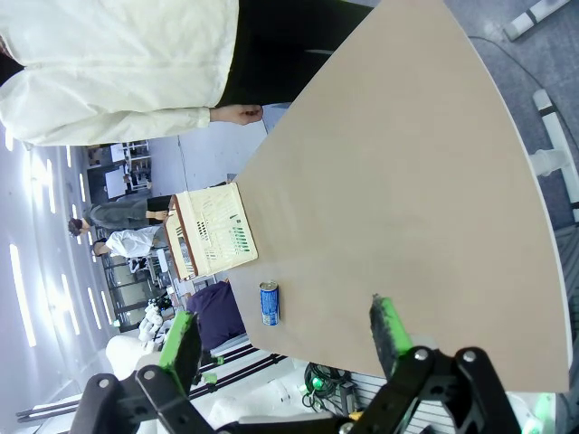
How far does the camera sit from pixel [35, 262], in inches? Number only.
134.6

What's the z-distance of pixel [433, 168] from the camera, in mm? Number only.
416

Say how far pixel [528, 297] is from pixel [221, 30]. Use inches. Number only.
29.2

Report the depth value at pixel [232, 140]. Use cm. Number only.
346.9

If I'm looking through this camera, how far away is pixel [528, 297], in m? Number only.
0.320

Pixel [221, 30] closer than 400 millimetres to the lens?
no

